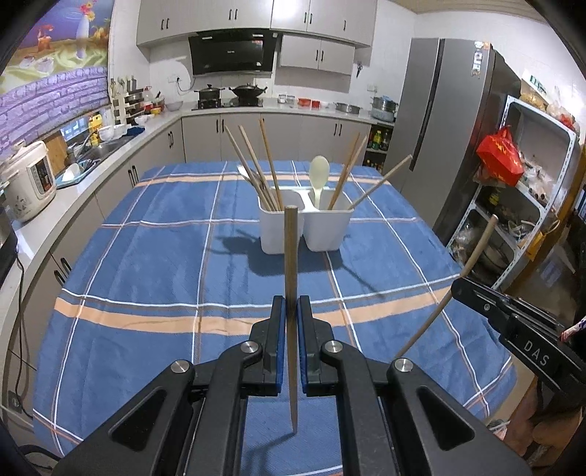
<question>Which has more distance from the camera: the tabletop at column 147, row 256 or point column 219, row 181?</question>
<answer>Point column 219, row 181</answer>
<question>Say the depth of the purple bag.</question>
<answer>Not visible</answer>
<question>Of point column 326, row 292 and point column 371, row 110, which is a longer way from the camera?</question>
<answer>Point column 371, row 110</answer>
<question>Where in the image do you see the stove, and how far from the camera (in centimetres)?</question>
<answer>column 227, row 101, 203.9cm</answer>
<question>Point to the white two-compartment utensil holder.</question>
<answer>column 304, row 231</answer>
